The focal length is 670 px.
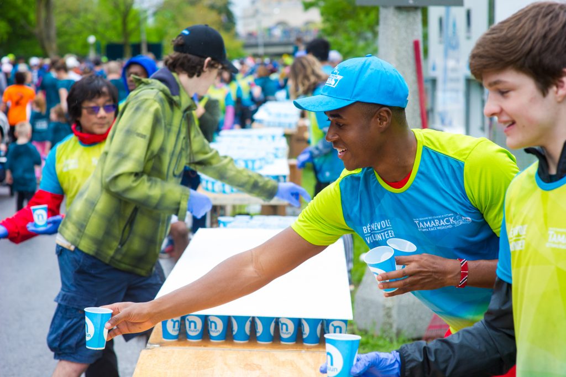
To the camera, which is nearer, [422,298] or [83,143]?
[422,298]

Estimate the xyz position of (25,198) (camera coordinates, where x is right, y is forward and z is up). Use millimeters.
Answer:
(-3913, 10219, -151)

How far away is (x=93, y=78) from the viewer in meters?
4.53

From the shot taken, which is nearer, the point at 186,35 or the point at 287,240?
the point at 287,240

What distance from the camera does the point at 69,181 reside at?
14.1ft

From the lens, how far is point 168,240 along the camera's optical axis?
26.3ft

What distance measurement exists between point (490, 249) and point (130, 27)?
7502 cm

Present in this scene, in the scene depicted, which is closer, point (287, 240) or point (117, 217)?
point (287, 240)

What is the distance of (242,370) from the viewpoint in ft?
9.39

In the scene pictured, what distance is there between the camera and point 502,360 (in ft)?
6.38

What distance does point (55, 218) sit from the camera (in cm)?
410

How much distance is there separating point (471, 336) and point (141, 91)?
8.20 ft

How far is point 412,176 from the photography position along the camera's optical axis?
2459 millimetres

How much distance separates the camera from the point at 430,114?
1505 cm

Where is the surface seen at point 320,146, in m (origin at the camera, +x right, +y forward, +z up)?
(0.37, 6.61, 0.41)

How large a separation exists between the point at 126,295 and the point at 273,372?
147 centimetres

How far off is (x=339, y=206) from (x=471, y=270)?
56 cm

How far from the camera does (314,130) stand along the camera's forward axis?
726cm

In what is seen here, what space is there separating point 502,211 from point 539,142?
0.66 m

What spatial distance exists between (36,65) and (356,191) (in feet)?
100

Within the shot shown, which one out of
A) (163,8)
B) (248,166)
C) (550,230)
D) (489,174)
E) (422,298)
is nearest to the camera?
(550,230)

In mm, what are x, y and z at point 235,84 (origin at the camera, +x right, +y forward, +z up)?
(-1114, 15688, 2408)

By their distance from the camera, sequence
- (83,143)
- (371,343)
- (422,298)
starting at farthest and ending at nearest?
1. (371,343)
2. (83,143)
3. (422,298)
